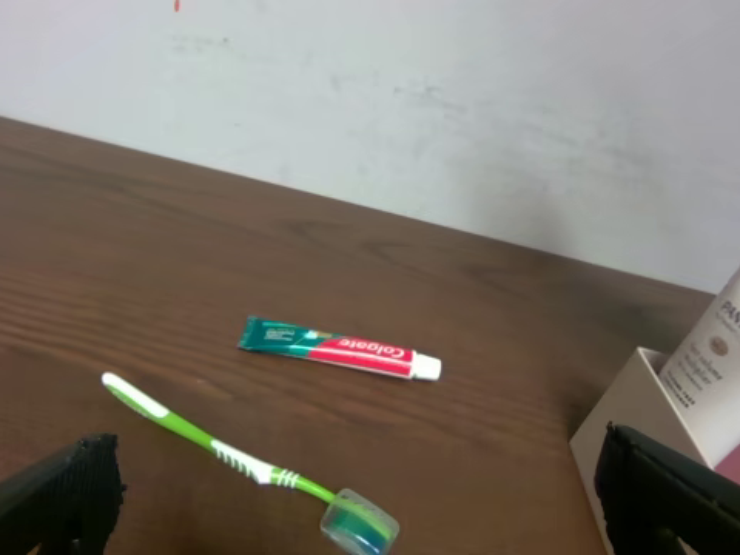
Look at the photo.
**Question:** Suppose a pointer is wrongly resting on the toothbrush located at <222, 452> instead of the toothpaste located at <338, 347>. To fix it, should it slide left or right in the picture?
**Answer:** Right.

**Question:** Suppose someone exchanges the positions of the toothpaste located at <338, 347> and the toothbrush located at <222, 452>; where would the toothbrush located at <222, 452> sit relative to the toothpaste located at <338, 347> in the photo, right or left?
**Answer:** Right.

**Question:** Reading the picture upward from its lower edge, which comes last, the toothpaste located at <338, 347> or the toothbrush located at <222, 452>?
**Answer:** The toothpaste.

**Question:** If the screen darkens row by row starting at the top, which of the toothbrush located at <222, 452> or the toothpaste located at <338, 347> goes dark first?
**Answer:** The toothpaste.

